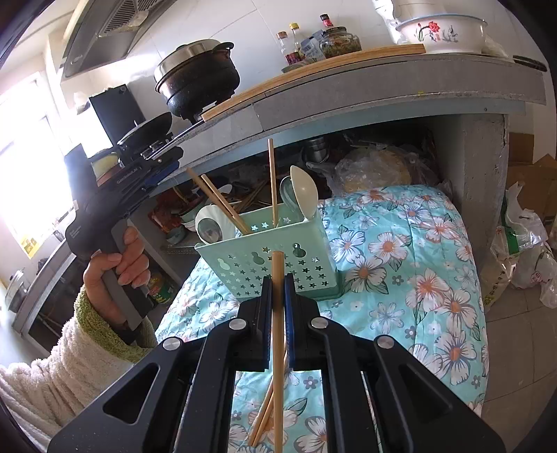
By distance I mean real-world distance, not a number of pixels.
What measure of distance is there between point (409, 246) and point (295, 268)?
0.191m

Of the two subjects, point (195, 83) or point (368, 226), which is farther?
point (195, 83)

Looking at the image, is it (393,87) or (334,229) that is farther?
(334,229)

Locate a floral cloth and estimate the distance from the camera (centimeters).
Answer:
[411,251], 28.7 centimeters

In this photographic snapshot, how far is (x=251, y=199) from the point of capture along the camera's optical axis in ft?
2.455

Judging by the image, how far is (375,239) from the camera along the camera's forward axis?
0.339m

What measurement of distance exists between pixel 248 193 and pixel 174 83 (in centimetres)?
48.6

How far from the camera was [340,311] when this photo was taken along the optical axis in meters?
0.273

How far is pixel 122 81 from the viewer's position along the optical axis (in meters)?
0.903

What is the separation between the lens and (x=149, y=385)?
0.161 feet

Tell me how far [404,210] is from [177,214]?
1132 mm

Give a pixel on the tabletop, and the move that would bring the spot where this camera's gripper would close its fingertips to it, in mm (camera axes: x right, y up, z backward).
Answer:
(383,91), offset (162, 248, -115)

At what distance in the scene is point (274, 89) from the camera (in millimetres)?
303

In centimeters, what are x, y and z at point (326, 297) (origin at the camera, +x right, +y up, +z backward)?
(7.5, -10.0, -30.5)

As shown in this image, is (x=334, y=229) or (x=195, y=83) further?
(x=195, y=83)

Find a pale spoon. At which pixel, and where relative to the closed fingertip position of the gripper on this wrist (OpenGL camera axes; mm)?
(305,190), offset (30, 80, -99)

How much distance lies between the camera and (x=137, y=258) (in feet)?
0.669

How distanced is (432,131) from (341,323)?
60.6cm

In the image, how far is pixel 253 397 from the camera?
0.225 meters

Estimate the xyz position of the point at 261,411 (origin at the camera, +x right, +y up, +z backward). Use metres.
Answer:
(-0.019, -0.233, -0.203)
